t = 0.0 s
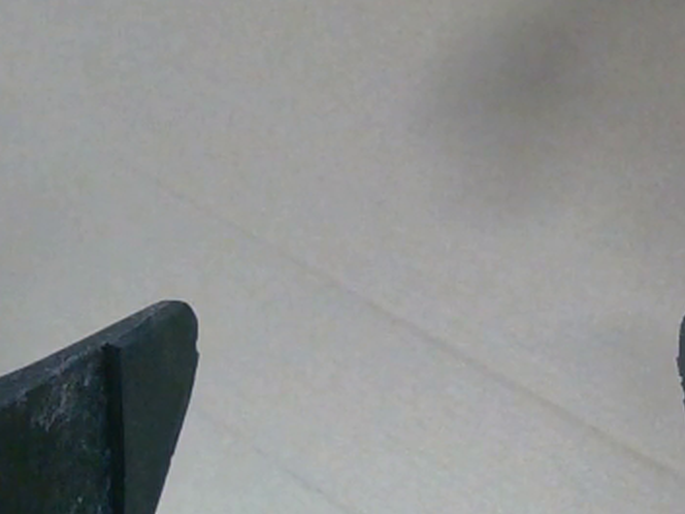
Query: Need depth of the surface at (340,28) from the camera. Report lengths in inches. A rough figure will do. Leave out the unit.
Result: 9
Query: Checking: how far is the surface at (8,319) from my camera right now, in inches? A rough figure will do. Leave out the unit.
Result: 12
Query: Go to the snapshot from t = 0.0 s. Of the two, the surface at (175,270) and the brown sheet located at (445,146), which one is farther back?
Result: surface at (175,270)
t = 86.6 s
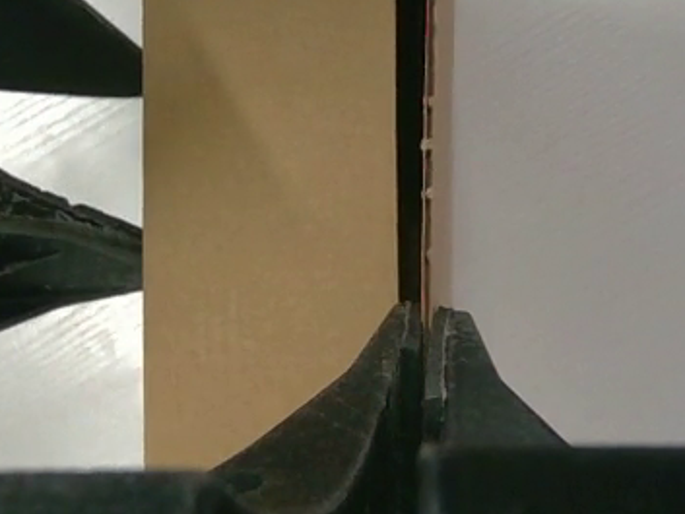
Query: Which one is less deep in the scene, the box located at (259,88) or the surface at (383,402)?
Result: surface at (383,402)
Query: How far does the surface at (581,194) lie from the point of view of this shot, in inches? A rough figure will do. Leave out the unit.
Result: 14
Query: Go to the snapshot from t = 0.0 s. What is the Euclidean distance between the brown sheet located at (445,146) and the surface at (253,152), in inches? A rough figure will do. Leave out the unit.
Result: 2
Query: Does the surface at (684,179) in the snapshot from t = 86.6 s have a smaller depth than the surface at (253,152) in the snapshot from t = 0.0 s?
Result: no
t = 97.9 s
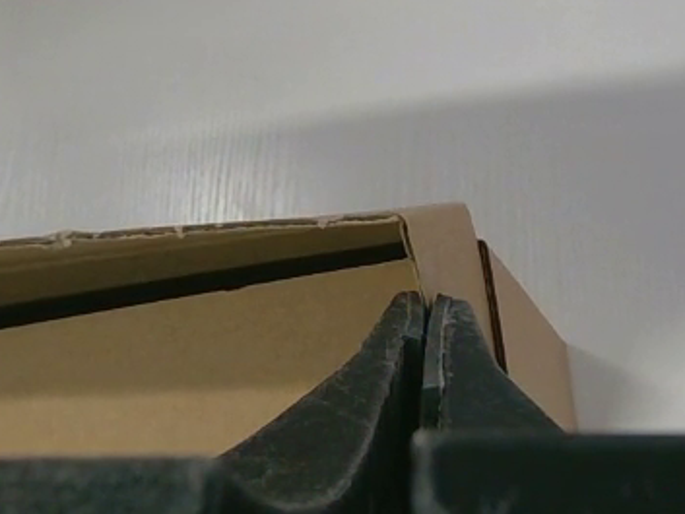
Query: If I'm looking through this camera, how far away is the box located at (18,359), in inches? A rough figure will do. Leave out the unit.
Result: 9
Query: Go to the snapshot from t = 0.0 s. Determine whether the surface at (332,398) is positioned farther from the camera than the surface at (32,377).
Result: yes
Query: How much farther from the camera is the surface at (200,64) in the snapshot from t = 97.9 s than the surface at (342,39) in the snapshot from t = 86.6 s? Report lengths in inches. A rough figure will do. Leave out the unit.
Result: 10
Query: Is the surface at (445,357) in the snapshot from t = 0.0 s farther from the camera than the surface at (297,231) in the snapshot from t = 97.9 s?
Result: yes
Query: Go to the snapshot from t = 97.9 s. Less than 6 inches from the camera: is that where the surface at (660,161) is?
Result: no
